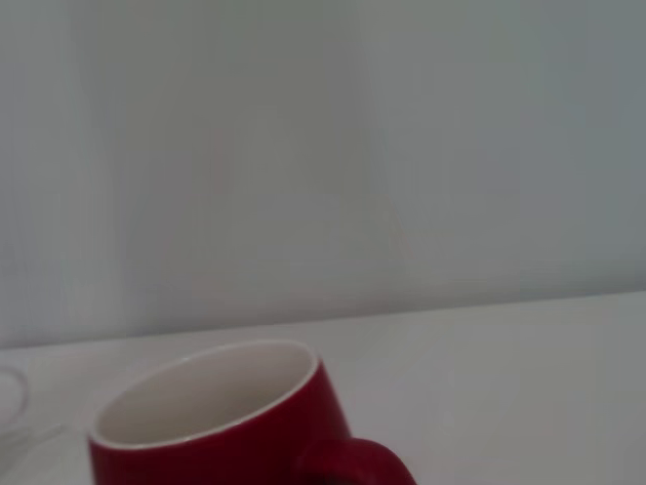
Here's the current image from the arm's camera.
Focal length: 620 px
Input: What distance separates point <78, 429> from the camera? Roughly is fine. Tell me briefly.
Output: The estimated depth of point <78, 429> from the camera is 45cm.
Input: In terms of depth, which comes first from the camera: point <344, 121> or point <118, 329>? Answer in a sentence.
Output: Looking at point <344, 121> and point <118, 329>, what sits nearer the lens is point <344, 121>.
Input: What distance is point <62, 357> from the camera at? Roughly is fine. Tell me briefly.
Output: The depth at point <62, 357> is 62cm.
Input: distance camera point <580, 37>
Roughly is fine. Tell me briefly.
Output: The camera is separated from point <580, 37> by 43cm.
Input: I'd like the distance from the camera to point <634, 347>. Roughly is fine. Tell me briefly.
Output: Along the camera's viewing axis, point <634, 347> is 41cm out.
Input: Point <78, 429> to point <18, 301>, how far? Roughly is fine. Tell me briefly.
Output: Going straight from point <78, 429> to point <18, 301> covers 25cm.
Input: Would you say point <18, 301> lies more than 40cm from where the camera is? Reply YES or NO.
Output: YES
